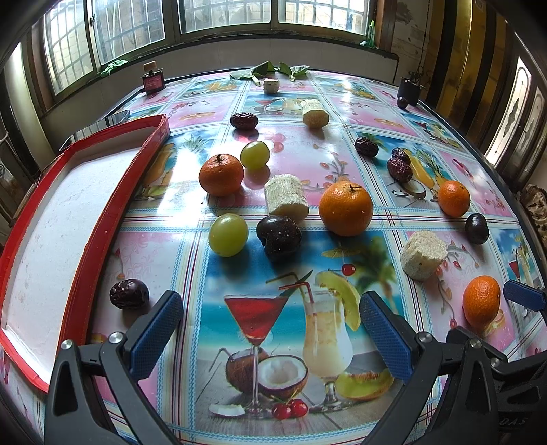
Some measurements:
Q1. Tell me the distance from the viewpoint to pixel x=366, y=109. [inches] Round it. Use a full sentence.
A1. In this image, the depth of pixel x=366, y=109 is roughly 11 inches.

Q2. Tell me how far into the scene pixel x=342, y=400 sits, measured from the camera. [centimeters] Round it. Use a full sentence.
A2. The camera is separated from pixel x=342, y=400 by 8 centimeters.

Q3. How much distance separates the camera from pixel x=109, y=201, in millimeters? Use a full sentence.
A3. The depth of pixel x=109, y=201 is 118 millimeters.

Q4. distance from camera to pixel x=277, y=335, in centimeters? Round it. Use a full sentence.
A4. From where the picture was taken, pixel x=277, y=335 is about 10 centimeters away.

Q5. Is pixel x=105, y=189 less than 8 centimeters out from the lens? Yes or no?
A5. no

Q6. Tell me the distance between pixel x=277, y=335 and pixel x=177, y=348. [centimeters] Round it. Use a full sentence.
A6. Measured point to point, pixel x=277, y=335 and pixel x=177, y=348 are 6 centimeters apart.

